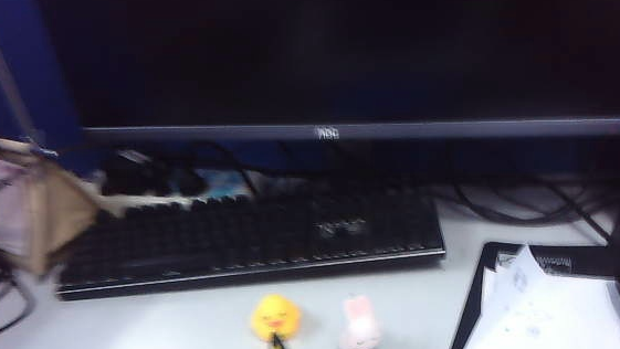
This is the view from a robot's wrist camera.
If each were laid down on its own shelf, which would need the shorter shelf, the white doll or the keyboard at column 250, row 240?
[a] the keyboard
[b] the white doll
b
If a lid made to fit the white doll were put over the keyboard at column 250, row 240, would it be too small?
[a] no
[b] yes
b
